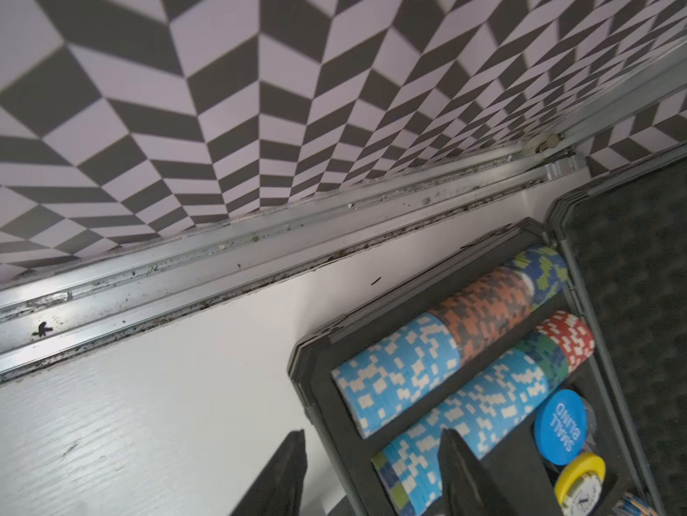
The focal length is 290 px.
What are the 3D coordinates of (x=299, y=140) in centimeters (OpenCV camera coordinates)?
(-2.3, -5.8, 15.2)

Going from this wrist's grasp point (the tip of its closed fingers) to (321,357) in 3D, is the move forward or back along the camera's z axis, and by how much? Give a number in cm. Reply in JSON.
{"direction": "forward", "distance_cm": 7.1}

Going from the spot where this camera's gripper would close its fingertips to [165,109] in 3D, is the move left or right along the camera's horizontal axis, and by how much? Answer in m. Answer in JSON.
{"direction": "left", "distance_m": 0.062}

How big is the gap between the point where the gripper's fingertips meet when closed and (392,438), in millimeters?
98

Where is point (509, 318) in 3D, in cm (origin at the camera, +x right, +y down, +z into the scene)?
(11.3, 3.9, 19.7)

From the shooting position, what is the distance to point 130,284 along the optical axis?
7.44 inches

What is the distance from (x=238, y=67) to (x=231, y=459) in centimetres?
21.6

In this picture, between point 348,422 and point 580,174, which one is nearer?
point 348,422

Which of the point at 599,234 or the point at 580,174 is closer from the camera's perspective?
the point at 599,234

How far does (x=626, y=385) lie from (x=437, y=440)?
18.3 centimetres

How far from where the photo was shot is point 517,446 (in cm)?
20.4

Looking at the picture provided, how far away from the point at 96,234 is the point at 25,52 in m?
0.12

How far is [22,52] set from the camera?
68 millimetres

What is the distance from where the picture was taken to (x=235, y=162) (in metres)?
0.15

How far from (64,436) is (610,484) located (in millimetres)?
398

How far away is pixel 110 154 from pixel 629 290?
332mm

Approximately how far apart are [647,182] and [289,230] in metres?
0.27

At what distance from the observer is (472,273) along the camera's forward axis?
0.692 ft

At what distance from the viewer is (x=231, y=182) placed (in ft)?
0.55

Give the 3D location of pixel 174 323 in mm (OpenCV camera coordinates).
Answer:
(-115, 42, 195)

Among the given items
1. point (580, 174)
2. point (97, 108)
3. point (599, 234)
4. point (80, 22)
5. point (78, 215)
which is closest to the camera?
point (80, 22)

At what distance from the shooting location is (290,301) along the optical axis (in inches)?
8.81

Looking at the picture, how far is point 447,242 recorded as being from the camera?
283 mm

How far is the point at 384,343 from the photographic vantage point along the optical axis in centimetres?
17.4

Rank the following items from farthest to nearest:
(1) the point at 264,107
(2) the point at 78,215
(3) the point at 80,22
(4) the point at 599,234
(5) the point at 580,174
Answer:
(5) the point at 580,174
(4) the point at 599,234
(2) the point at 78,215
(1) the point at 264,107
(3) the point at 80,22

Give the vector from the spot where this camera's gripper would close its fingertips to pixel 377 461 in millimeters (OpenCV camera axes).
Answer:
(20, 59, 71)

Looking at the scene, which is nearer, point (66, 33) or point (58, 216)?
point (66, 33)
